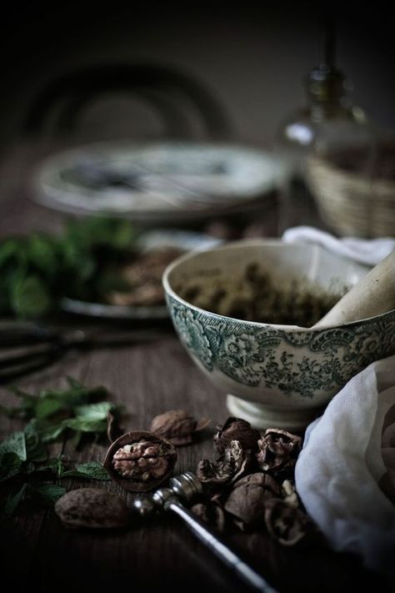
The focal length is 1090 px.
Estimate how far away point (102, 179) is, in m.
1.106
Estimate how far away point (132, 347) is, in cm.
79.5
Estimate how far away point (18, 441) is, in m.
0.642
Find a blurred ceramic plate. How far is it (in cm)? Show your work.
Location: (156, 179)
Endpoints: (33, 182), (281, 177)
Size in pixels = sqrt((281 - 33)^2 + (182 - 177)^2) = 248 px
Physical size: about 25.1 cm
Depth = focal length * physical size / size in pixels = 1090 * 25.1 / 248 = 110.3 cm
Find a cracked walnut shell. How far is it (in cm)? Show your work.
Location: (140, 460)
Endpoints: (104, 465), (176, 455)
Size in pixels = sqrt((176 - 104)^2 + (465 - 455)^2) = 73 px
Physical size: about 4.0 cm
Depth = focal length * physical size / size in pixels = 1090 * 4.0 / 73 = 59.7 cm
